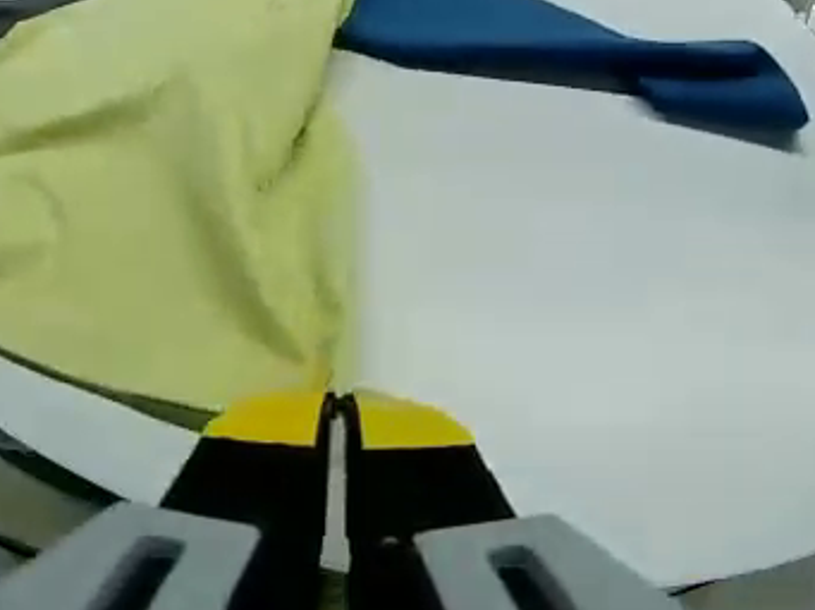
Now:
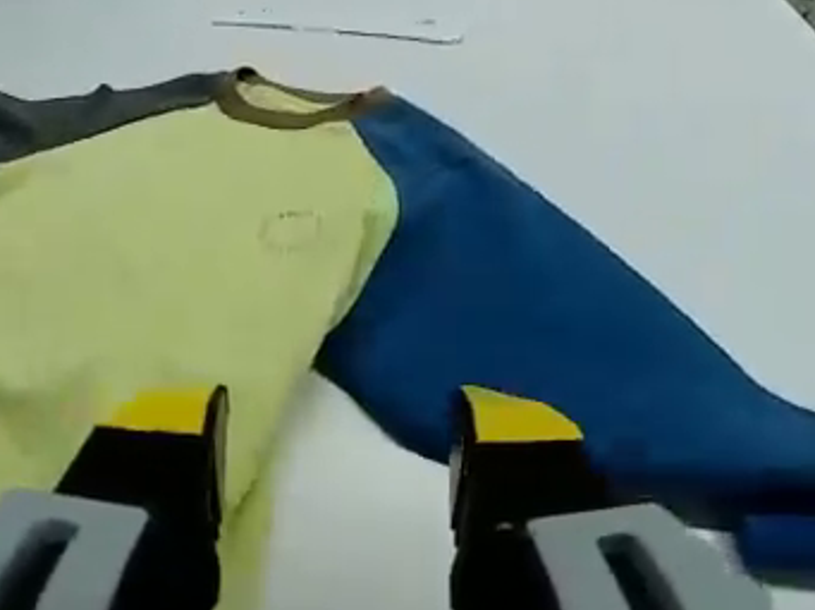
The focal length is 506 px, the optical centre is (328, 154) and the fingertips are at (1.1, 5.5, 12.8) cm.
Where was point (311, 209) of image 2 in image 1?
out of view
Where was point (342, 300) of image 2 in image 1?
[340, 16]
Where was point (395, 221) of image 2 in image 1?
out of view
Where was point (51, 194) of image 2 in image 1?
[78, 26]
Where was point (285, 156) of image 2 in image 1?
out of view
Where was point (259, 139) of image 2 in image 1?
out of view
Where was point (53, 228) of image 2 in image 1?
[93, 38]
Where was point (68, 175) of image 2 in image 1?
[83, 17]
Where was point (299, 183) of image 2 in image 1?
out of view
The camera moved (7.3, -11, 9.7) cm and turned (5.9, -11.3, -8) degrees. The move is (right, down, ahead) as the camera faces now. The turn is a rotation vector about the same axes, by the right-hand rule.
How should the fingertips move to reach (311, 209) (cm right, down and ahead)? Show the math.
In image 1: out of view, so can't triangulate
Depth by eye ≈ 25.2 cm
Right of the camera = (x - centre x) * depth / focal length = (311 - 328) * 25.2 / 506 = -0.8 cm
Down from the camera = (y - centre y) * depth / focal length = (209 - 154) * 25.2 / 506 = 2.7 cm
From the fingertips = (right, down, depth) - fingertips = (-0.8, 2.7, 25.2) - (1.1, 5.5, 12.8) = (-1.9, -2.8, 12.4) cm
Between the fingers? no
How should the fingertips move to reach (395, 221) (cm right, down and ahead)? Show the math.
In image 1: out of view, so can't triangulate
Depth by eye ≈ 23.5 cm
Right of the camera = (x - centre x) * depth / focal length = (395 - 328) * 23.5 / 506 = 3.1 cm
Down from the camera = (y - centre y) * depth / focal length = (221 - 154) * 23.5 / 506 = 3.1 cm
From the fingertips = (right, down, depth) - fingertips = (3.1, 3.1, 23.5) - (1.1, 5.5, 12.8) = (2.0, -2.4, 10.7) cm
Between the fingers? no
